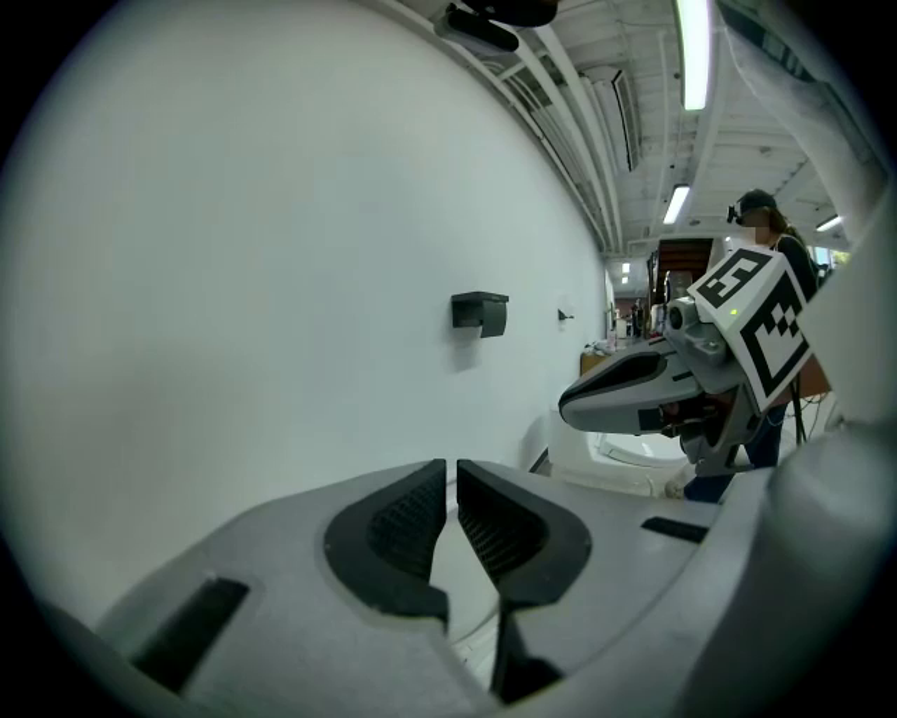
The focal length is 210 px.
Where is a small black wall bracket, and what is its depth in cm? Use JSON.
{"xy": [482, 312], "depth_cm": 57.3}
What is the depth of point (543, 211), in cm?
116.8
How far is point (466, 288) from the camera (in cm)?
66.6
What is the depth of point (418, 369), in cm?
55.8
